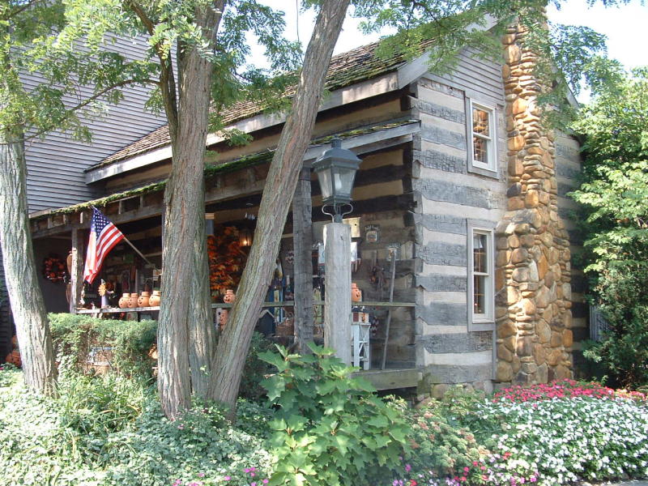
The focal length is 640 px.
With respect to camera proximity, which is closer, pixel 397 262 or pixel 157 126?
pixel 397 262

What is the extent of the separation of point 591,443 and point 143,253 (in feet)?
32.5

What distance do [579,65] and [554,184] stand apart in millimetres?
3672

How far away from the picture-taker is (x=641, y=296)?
1114 centimetres

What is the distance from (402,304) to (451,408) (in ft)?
5.79

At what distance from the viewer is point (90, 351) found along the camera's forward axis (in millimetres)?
9234

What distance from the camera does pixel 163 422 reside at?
6.25m

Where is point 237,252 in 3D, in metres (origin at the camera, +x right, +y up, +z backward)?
(-1.59, -0.17, -11.72)

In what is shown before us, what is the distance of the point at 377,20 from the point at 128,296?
19.2ft

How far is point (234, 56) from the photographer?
23.4 ft

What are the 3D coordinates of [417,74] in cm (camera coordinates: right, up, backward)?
(134, 242, -915)

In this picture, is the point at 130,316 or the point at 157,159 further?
the point at 157,159

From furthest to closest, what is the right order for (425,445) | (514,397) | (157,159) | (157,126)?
(157,126) → (157,159) → (514,397) → (425,445)

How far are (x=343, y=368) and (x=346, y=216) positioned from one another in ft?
14.6

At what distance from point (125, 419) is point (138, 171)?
8392 millimetres

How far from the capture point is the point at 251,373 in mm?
7434

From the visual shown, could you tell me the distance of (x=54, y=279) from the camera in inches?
573

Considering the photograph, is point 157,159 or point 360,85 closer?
point 360,85

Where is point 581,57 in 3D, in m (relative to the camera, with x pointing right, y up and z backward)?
(3.32, 2.38, -8.20)

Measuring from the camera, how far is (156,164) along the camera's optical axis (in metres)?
13.6

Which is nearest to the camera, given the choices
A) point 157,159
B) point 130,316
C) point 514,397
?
point 514,397

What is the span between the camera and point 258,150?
37.2 ft

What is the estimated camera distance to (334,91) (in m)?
9.70
